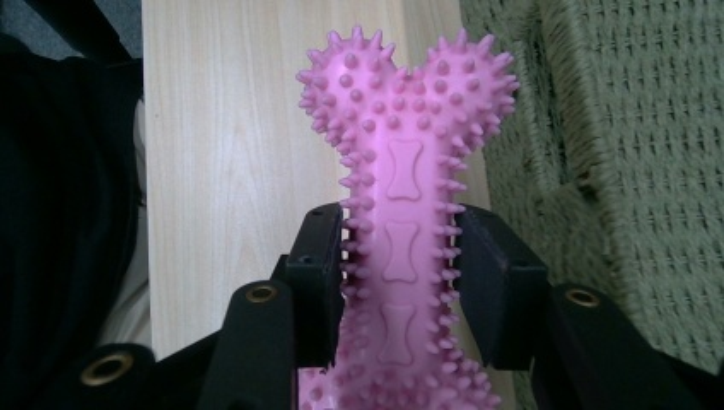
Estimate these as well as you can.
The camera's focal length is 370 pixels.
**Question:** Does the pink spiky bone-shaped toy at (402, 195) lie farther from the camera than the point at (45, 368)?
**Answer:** no

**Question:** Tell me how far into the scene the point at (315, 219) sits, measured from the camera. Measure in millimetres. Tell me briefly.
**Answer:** The point at (315, 219) lies at roughly 89 mm from the camera.

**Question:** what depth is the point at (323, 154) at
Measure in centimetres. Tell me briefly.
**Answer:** The camera is separated from the point at (323, 154) by 26.2 cm.

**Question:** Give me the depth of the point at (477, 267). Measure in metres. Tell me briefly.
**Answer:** From the lens, the point at (477, 267) is about 0.079 m away.

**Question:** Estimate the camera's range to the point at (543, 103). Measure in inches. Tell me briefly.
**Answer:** The point at (543, 103) appears at a camera distance of 10.0 in.

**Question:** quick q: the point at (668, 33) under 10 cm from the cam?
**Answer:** no

